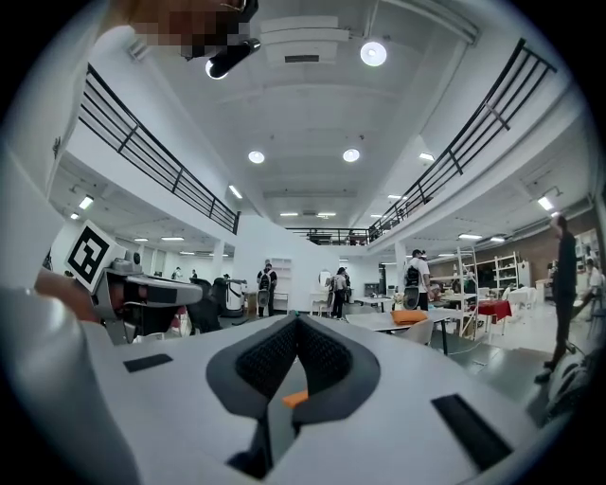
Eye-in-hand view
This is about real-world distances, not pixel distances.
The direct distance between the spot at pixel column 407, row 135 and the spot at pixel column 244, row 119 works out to 5.13 m.
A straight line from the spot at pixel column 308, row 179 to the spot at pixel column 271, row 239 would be 3.77 m long.
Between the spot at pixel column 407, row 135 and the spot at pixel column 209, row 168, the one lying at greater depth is the spot at pixel column 209, row 168.
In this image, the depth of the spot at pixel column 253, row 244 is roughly 5.20 m.
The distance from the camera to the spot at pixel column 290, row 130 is 4.23 m.
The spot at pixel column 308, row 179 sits 6.84 m from the camera.
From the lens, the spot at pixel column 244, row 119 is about 3.70 m away.
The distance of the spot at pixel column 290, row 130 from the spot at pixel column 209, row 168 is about 3.08 m.
